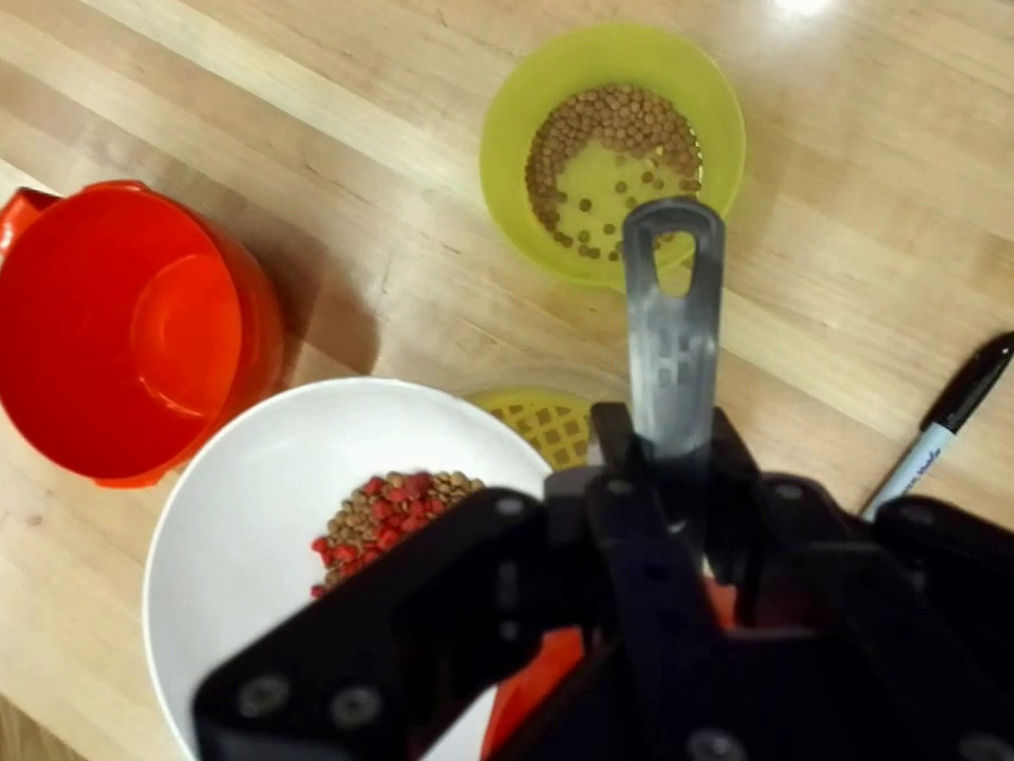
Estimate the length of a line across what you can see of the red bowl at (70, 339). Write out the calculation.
True size ≈ 13.7 cm
Opposite edges: (4, 410), (217, 230)
Size in pixels = √((217 - 4)² + (410 - 230)²) = 279 px
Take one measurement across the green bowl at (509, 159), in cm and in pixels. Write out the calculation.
True size ≈ 11.9 cm
Opposite edges: (499, 227), (720, 69)
Size in pixels = √((720 - 499)² + (227 - 69)²) = 272 px
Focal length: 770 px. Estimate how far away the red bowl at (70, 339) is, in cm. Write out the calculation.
Distance = focal length · true size / size in pixels = 770 · 13.7 / 279 = 37.8 cm
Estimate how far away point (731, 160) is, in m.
0.344
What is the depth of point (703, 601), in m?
0.093
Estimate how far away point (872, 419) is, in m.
0.366
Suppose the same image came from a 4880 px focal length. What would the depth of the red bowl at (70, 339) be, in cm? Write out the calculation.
Distance = focal length · true size / size in pixels = 4880 · 13.7 / 279 = 239.6 cm
